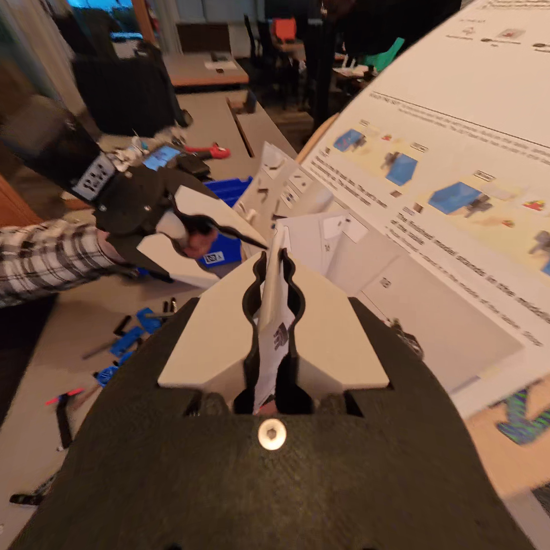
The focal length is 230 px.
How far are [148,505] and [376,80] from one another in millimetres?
364

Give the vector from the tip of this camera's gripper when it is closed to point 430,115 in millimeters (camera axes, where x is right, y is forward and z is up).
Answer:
(142, 59, 131)

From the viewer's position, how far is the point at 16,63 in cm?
282.0

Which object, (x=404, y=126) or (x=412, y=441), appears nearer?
(x=412, y=441)

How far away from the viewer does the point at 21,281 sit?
0.306 meters

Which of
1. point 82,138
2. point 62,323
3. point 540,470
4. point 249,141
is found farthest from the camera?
point 249,141

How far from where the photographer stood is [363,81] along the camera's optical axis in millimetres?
2055

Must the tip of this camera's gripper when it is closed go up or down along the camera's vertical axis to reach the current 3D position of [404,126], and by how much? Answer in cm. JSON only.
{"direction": "up", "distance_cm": 12.9}

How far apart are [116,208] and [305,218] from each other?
175 mm

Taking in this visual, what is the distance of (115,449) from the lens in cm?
5.0

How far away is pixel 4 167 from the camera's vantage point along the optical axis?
2.352 meters

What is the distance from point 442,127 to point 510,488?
263 mm

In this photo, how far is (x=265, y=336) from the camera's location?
14.1 cm

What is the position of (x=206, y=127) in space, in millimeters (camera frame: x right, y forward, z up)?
(-317, 1060, 676)

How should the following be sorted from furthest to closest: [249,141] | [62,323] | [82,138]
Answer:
1. [249,141]
2. [62,323]
3. [82,138]

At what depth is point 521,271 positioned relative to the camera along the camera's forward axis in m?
0.148

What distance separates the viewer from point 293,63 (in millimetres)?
3624

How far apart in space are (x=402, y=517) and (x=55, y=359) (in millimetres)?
549

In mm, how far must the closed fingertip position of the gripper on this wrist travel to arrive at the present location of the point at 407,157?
164

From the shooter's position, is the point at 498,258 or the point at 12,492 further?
the point at 12,492

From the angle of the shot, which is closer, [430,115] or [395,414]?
[395,414]

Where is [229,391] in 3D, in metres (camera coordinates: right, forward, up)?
(-0.014, 0.069, -0.035)

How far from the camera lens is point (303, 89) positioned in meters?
4.194

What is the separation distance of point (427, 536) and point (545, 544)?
0.440 metres

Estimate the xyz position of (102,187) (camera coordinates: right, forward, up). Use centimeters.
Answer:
(-15.7, 21.0, 8.0)

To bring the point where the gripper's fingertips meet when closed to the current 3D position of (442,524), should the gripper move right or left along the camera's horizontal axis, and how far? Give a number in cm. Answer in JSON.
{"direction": "right", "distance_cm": 2.7}
